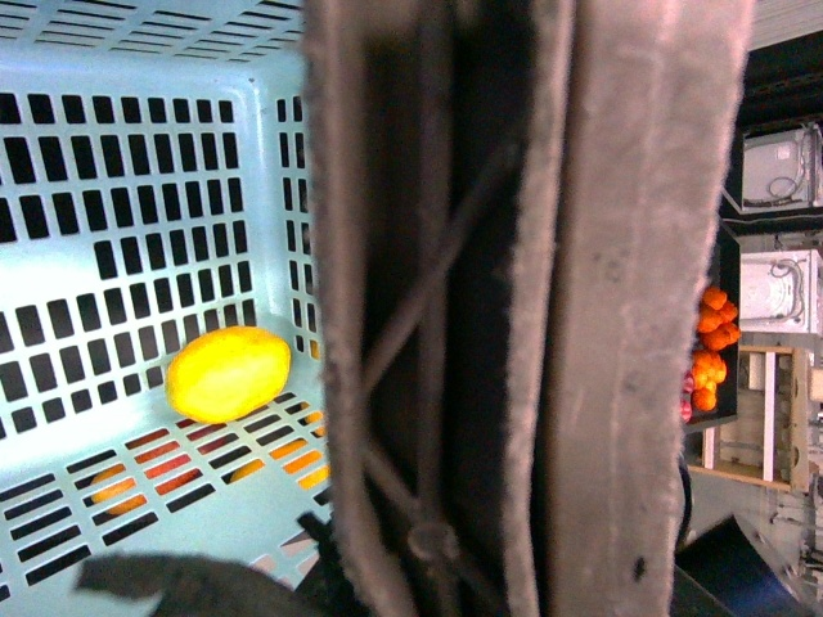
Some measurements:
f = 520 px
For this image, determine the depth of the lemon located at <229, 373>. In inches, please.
Approx. 12in.
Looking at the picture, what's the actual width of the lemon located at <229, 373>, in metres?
Approx. 0.08m.
